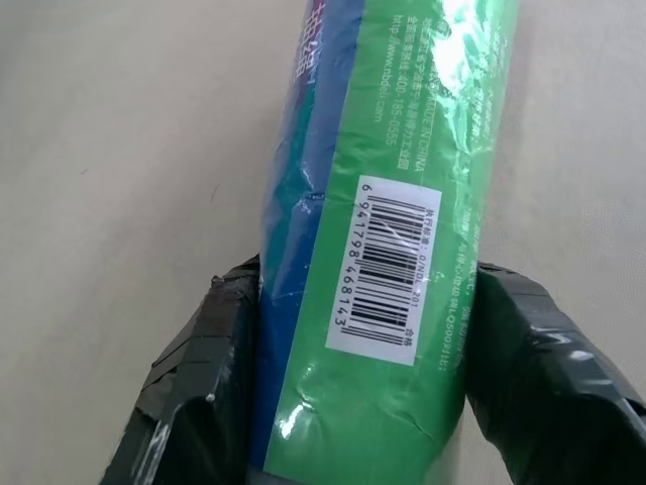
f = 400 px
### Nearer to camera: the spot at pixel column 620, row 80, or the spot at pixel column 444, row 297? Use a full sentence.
Between the spot at pixel column 620, row 80 and the spot at pixel column 444, row 297, the one closer to the camera is the spot at pixel column 444, row 297.

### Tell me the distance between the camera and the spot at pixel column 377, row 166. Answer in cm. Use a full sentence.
The spot at pixel column 377, row 166 sits 6.6cm from the camera.

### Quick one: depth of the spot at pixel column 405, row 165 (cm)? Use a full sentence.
The spot at pixel column 405, row 165 lies at roughly 6.6cm from the camera.

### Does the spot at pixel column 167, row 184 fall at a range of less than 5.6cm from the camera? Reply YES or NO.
NO

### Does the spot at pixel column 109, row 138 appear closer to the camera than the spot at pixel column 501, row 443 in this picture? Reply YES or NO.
NO

